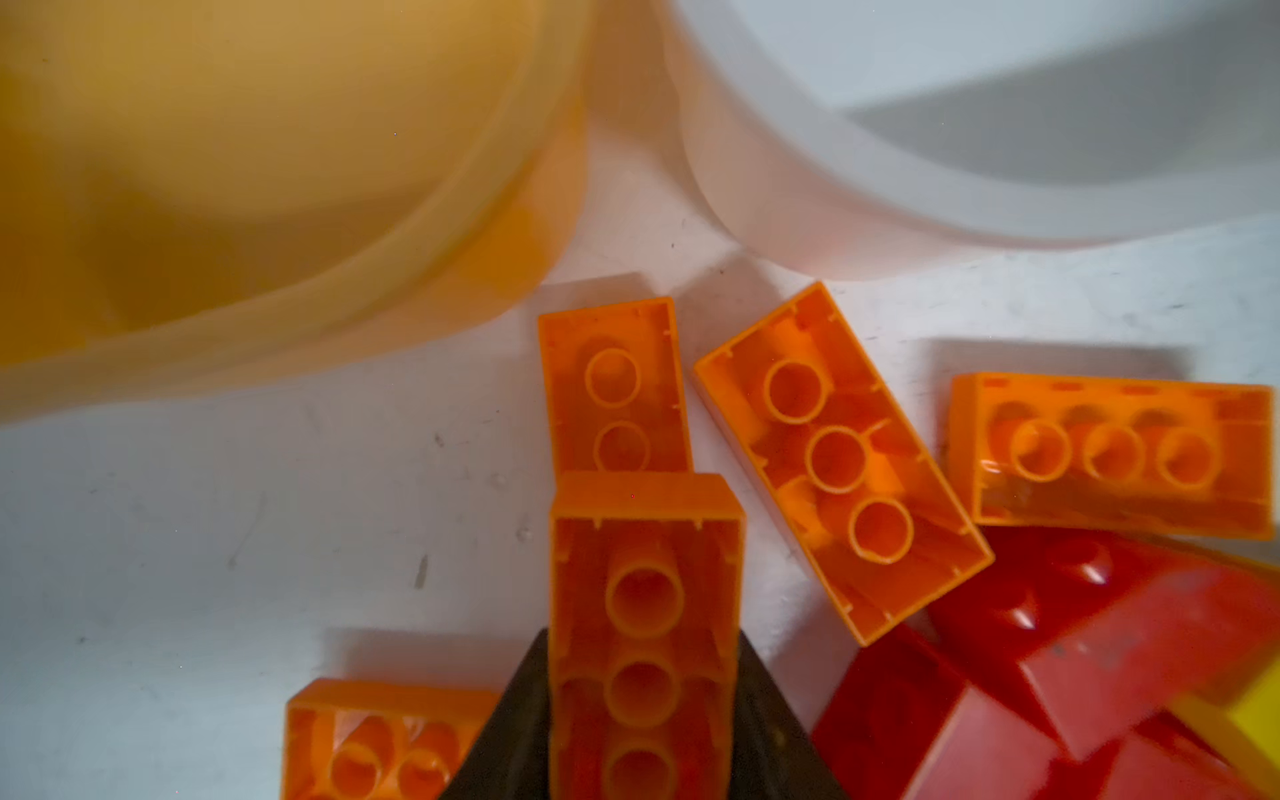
- In the wrist camera image, does the red block @ (1095, 623) need to be moved right or left to be at the adjoining white tub @ (873, 87)?
- left
- If the yellow tub @ (295, 181) stays put, which way does the plastic orange brick @ (797, 395) go to reach it, right or left?
- left
- In the wrist camera image, which vertical direction is the red block @ (1095, 623) from the plastic orange brick @ (797, 395)? Reply with down or up.
- down
- The gripper's maximum opening is 0.05 m. Is the plastic orange brick @ (797, 395) narrow enough to go between the fingers? (Y/N)
- Y
